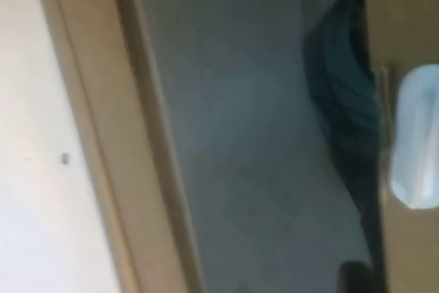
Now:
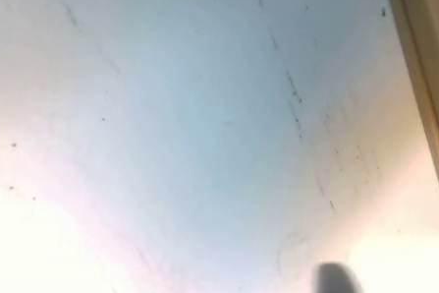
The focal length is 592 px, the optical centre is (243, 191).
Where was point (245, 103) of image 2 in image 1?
out of view
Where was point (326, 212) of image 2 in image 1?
out of view
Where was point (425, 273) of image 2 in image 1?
out of view
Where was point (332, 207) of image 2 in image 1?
out of view
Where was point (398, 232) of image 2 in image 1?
out of view
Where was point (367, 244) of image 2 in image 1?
out of view
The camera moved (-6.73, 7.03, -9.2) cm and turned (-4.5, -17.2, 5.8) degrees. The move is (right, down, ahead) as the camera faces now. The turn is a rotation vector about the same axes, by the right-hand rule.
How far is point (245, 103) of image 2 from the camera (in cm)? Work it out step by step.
In image 1: out of view, so can't triangulate
Depth by eye ≈ 24.3 cm
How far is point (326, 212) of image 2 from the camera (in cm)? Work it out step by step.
In image 1: out of view, so can't triangulate
Depth by eye ≈ 27.9 cm
